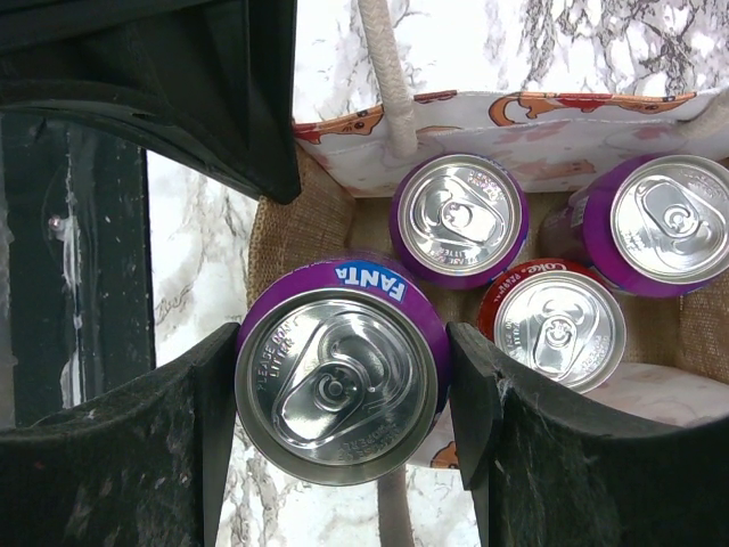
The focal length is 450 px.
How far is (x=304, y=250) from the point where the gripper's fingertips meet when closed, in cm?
7.8

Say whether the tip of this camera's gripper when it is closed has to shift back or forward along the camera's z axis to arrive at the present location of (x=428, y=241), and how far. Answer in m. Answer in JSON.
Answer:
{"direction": "forward", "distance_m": 0.052}

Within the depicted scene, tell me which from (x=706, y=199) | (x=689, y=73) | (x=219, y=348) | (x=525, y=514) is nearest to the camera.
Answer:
(x=525, y=514)

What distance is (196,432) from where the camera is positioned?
96 millimetres

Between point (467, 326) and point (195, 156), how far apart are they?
100 millimetres

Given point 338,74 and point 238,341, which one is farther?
point 338,74

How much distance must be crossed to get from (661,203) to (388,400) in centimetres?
14.9

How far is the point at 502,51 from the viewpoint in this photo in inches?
12.11

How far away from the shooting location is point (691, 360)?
0.246 m

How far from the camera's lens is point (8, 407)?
364 mm

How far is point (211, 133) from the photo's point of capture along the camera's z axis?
13.0 cm

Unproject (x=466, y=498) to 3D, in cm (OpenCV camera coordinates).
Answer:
(6.9, 15.4, 30.8)

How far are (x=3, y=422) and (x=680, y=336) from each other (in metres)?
0.500

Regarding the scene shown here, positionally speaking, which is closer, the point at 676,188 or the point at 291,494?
the point at 676,188

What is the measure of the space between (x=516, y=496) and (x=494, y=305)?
0.125 metres

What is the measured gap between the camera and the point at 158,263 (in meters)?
0.348

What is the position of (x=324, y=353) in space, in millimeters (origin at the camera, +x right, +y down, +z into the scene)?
(-11, 21, 118)

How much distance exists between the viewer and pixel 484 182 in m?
0.197

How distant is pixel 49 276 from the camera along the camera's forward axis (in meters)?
0.361

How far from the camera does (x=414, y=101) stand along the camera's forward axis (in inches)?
6.75

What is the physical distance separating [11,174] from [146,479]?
40.8 centimetres

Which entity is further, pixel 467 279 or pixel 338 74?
pixel 338 74

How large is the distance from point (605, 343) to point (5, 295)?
0.438 metres

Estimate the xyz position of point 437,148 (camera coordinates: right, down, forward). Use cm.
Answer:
(3.3, -5.8, 20.6)

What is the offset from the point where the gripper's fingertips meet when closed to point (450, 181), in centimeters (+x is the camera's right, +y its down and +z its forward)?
(4.4, -6.0, 5.0)

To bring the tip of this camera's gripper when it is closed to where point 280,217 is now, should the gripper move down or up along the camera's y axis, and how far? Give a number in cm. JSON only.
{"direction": "up", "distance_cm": 4.3}

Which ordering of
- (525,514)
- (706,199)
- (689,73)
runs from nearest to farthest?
(525,514) → (706,199) → (689,73)
